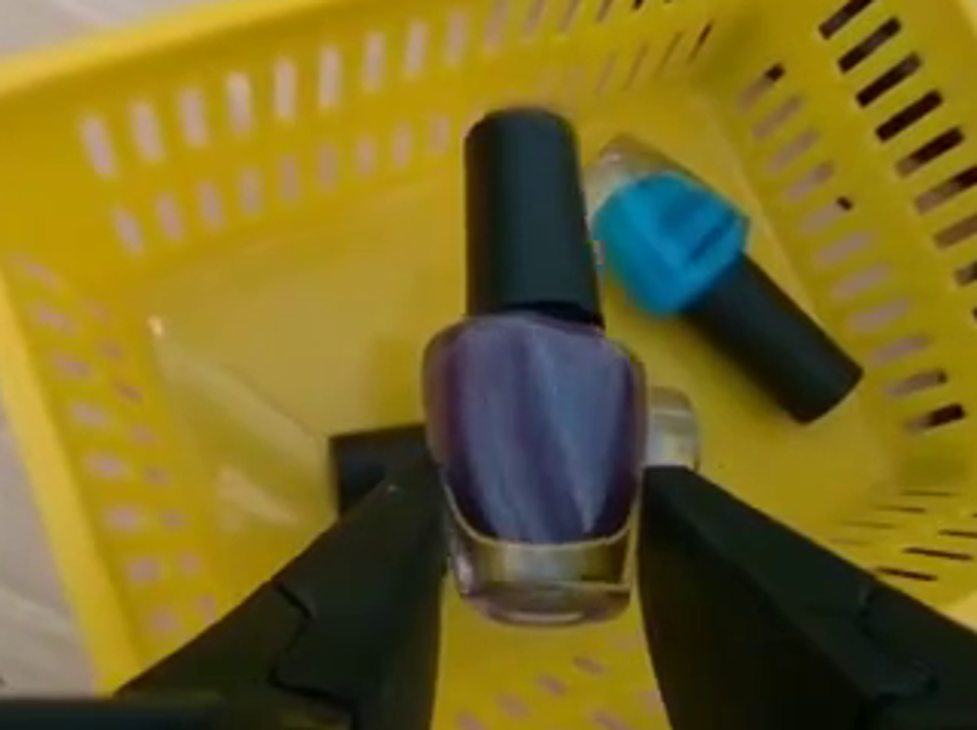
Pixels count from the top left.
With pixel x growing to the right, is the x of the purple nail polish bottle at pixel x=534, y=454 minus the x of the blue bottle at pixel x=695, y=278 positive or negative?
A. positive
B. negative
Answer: B
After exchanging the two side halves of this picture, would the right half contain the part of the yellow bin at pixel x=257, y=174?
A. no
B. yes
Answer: B
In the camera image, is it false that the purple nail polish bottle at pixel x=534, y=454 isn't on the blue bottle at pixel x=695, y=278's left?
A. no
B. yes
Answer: B
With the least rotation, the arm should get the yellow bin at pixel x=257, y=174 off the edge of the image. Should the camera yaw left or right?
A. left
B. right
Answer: B
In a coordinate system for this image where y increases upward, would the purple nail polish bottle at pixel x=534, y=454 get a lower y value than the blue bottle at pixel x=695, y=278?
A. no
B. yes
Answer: B
